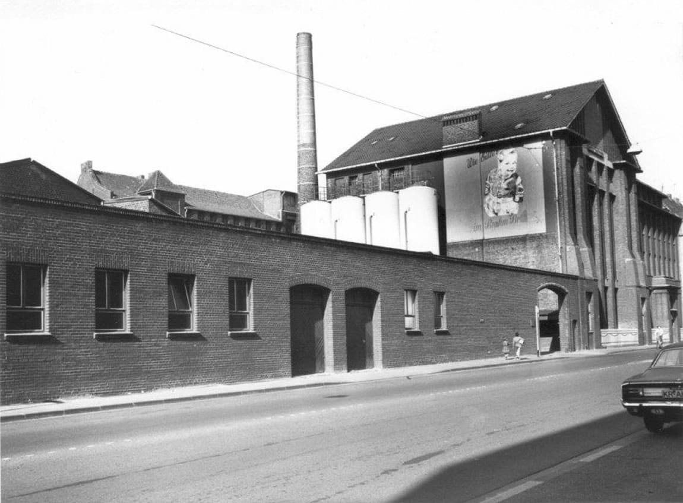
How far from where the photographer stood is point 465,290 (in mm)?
35719

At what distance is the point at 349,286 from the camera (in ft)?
93.0

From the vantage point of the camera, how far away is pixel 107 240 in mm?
19766

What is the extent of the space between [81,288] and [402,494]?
13.7m

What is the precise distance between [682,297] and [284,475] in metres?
71.1

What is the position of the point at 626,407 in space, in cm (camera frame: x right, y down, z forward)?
(389, 212, 1084)

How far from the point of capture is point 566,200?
49062mm

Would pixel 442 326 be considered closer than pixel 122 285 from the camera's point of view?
No

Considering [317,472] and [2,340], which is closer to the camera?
[317,472]

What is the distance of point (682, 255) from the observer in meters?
76.8

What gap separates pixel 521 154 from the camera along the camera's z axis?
167 ft

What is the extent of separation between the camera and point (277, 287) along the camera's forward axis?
25.0m

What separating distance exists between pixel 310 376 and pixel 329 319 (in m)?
2.53

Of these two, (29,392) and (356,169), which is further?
(356,169)

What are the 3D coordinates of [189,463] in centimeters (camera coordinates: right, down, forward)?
(-171, 238, 891)

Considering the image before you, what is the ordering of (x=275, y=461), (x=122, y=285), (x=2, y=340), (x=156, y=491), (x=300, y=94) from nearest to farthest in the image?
(x=156, y=491), (x=275, y=461), (x=2, y=340), (x=122, y=285), (x=300, y=94)

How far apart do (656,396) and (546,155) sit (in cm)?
4083

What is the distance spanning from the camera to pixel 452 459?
909 cm

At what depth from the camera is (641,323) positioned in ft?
183

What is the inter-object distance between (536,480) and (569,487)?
16.5 inches

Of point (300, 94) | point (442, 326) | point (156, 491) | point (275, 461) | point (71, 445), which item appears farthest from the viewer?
point (300, 94)

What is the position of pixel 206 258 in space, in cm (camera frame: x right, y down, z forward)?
(-383, 20, 2253)

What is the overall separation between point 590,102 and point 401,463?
49993mm
